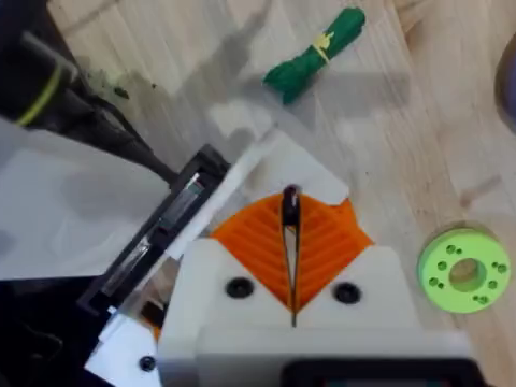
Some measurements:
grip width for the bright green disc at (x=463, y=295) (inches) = 3
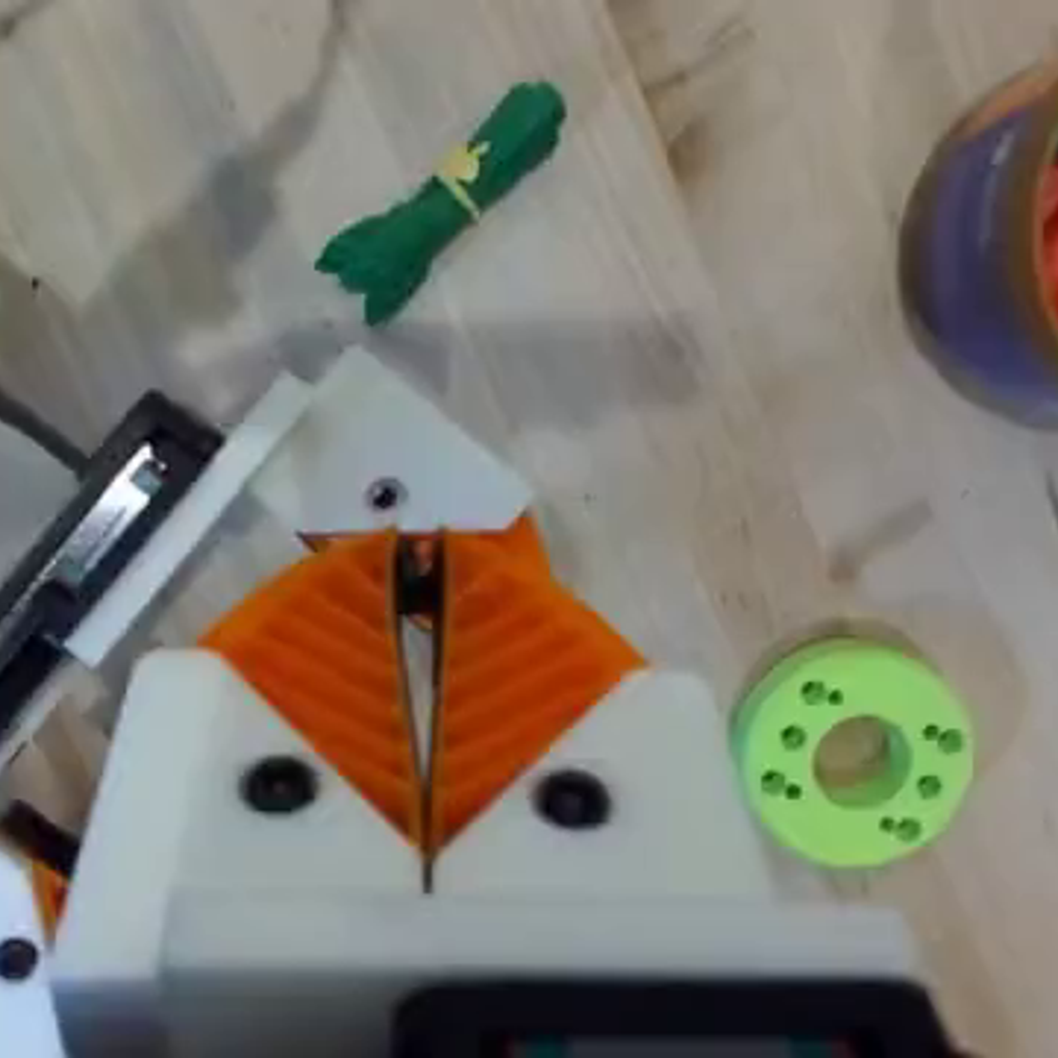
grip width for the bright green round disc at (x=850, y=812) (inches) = 4
